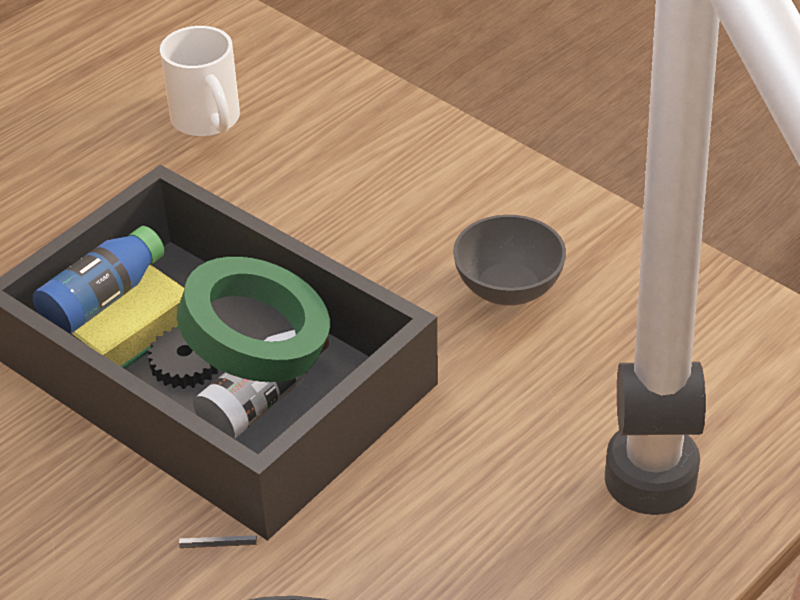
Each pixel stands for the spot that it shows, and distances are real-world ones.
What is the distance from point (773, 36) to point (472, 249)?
515 millimetres

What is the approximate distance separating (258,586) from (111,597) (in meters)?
0.104

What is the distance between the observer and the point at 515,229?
1432mm

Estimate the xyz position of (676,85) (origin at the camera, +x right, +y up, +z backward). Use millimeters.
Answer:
(172, 134, -1053)

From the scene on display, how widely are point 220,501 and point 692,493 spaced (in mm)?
348

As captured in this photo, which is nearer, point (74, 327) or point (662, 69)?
point (662, 69)

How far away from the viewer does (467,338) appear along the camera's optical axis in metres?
1.378

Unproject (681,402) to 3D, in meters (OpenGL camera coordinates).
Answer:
(0.196, -0.071, -1.175)

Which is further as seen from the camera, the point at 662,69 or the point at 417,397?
the point at 417,397

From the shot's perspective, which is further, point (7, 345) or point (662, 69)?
point (7, 345)

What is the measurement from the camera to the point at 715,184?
2.601 m

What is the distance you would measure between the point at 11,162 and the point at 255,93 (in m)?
0.240

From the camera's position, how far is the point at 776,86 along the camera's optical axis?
93.7 cm

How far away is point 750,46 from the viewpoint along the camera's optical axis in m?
0.952

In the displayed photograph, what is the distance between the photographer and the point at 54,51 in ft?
5.523

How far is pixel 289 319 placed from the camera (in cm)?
132.9

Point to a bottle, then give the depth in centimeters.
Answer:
[97,279], 133.0 centimeters

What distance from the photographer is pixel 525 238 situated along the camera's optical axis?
4.699 feet
